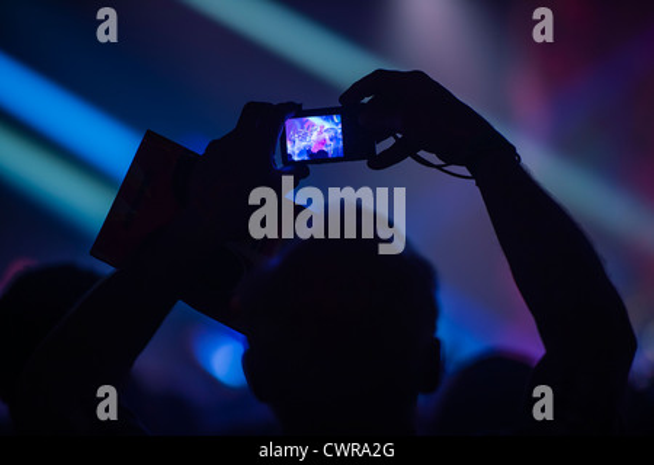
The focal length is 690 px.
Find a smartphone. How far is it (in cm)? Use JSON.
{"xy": [326, 137], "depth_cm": 68.4}
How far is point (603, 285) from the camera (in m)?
0.406
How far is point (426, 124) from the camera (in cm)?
50.2
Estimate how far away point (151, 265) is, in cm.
40.2
